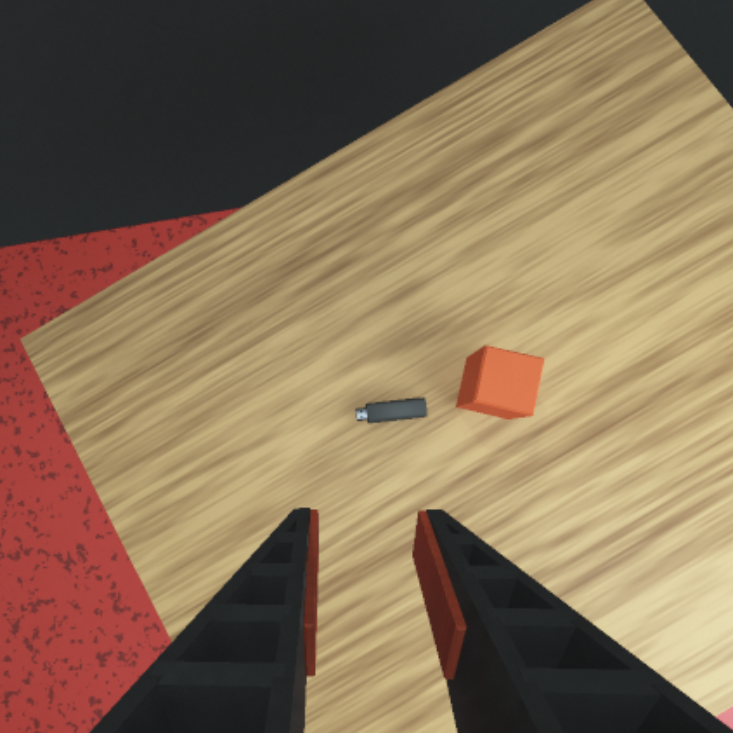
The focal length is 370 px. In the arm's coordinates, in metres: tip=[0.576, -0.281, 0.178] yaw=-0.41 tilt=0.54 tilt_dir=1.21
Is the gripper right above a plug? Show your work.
Plug: at (392, 409)
Where the gripper would land: (350, 477)
Offset right in the picture ~ 0.027 m
Offset up in the picture ~ 0.043 m
Picture right, in the arm's axes = (cos(yaw), sin(yaw)) = (cos(-0.41), sin(-0.41)) = (0.917, -0.399)
Picture up, in the arm's axes = (-sin(yaw), cos(yaw)) = (0.399, 0.917)
Move = offset right * picture right + offset up * picture up = 0.027 * (0.917, -0.399) + 0.043 * (0.399, 0.917) = (0.042, 0.029) m
New position = tip + move = (0.576, -0.281) + (0.042, 0.029) = (0.618, -0.252) m
Distance to move = sqrt(0.042**2 + 0.029**2) = 0.051 m
Lined up (within 0.02 m)? 0.051 >= 0.02, so no
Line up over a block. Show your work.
Block: at (499, 383)
Where the gripper would land: (350, 477)
Offset right in the picture ~ 0.084 m
Offset up in the picture ~ 0.056 m
Picture right, in the arm's axes = (cos(yaw), sin(yaw)) = (cos(-0.41), sin(-0.41)) = (0.917, -0.399)
Picture up, in the arm's axes = (-sin(yaw), cos(yaw)) = (0.399, 0.917)
Move = offset right * picture right + offset up * picture up = 0.084 * (0.917, -0.399) + 0.056 * (0.399, 0.917) = (0.099, 0.018) m
New position = tip + move = (0.576, -0.281) + (0.099, 0.018) = (0.675, -0.263) m
Distance to move = sqrt(0.099**2 + 0.018**2) = 0.101 m
Lined up before the move (within 0.02 m)? 0.101 >= 0.02, so no
